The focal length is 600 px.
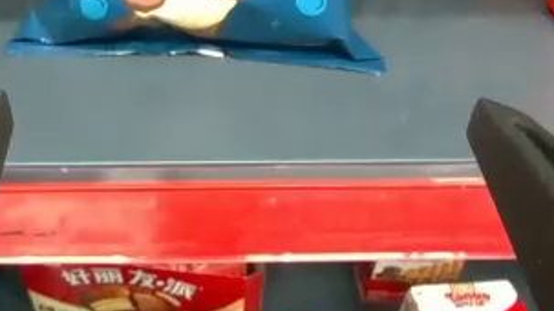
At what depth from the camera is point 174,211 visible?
27.6 centimetres

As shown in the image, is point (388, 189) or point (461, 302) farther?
point (461, 302)

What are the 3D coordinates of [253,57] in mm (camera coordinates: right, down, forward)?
(-14, -55, 335)

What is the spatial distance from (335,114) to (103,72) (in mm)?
127

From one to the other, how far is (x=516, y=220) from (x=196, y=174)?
181 mm

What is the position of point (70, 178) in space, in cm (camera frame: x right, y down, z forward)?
(-9.6, 1.1, 27.0)

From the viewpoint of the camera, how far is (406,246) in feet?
0.97

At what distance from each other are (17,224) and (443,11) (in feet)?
0.92

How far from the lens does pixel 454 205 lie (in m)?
0.29

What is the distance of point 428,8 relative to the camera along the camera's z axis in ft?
1.27

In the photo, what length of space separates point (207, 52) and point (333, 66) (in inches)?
2.78

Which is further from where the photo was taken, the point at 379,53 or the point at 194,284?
the point at 194,284

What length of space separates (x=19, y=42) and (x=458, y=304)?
42.0 centimetres

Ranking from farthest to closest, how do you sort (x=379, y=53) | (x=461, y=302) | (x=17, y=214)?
(x=461, y=302), (x=379, y=53), (x=17, y=214)

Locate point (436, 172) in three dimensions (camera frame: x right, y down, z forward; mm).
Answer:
(73, 8, 290)

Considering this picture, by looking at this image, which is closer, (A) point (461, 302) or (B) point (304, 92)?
(B) point (304, 92)

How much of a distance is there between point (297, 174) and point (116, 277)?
367 millimetres

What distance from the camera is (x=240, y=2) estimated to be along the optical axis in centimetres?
30.1

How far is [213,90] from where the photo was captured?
12.42 inches

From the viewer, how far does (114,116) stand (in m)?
0.30

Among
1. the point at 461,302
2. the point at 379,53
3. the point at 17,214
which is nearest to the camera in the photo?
the point at 17,214

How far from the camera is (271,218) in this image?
284 millimetres

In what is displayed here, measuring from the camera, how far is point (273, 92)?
0.32m
